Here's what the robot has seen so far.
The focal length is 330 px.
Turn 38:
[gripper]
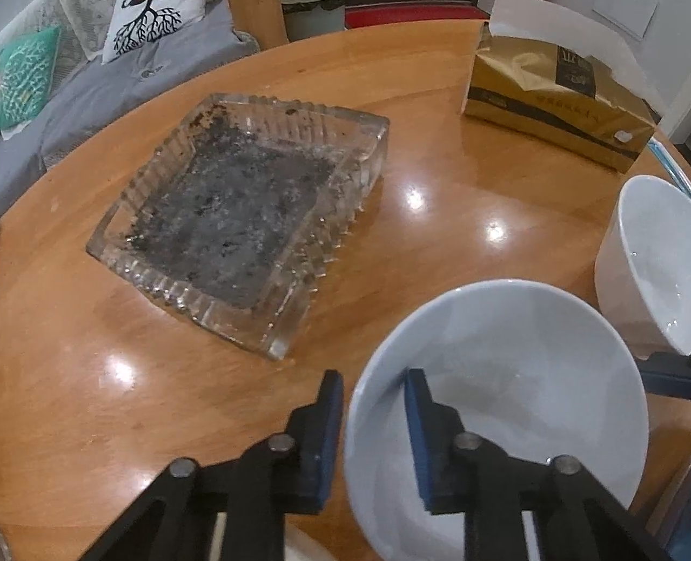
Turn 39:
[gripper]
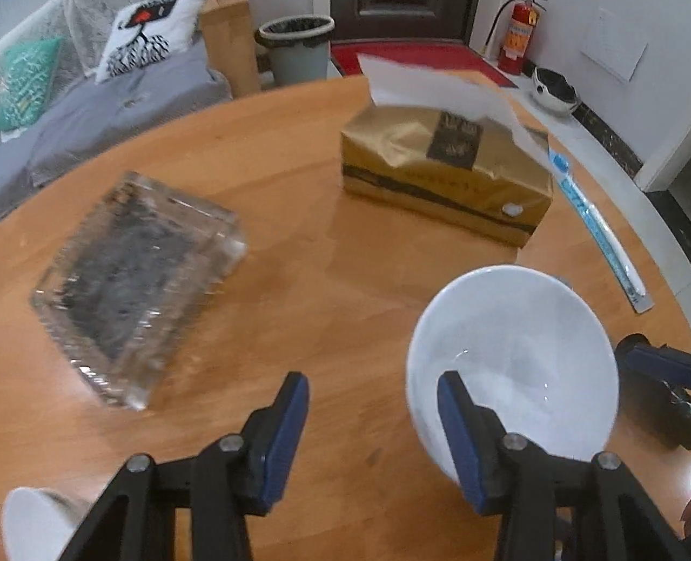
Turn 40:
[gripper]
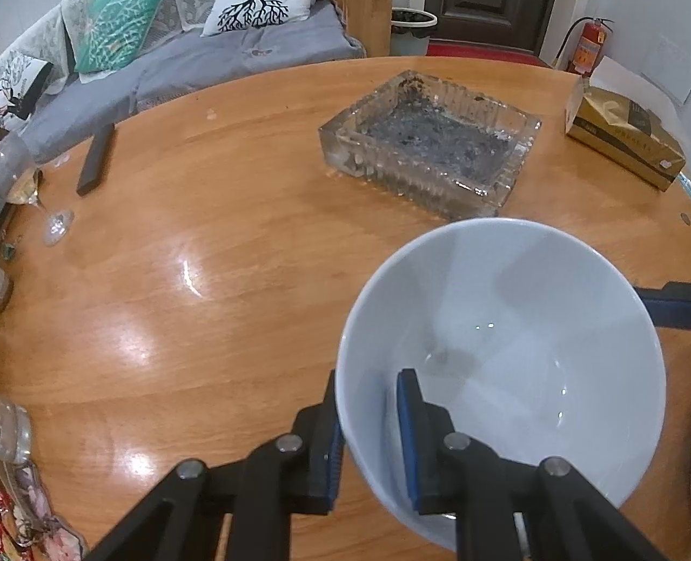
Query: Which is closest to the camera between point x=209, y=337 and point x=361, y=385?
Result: point x=361, y=385
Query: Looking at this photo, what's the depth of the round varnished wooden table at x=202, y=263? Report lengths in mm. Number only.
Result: 237
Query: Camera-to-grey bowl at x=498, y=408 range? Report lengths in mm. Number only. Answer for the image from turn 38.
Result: 129
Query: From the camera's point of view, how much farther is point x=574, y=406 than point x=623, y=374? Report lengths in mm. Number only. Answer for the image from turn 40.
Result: 21
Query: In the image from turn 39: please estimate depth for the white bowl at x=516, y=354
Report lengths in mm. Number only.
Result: 176
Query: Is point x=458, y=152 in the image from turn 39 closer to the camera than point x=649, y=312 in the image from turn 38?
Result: no
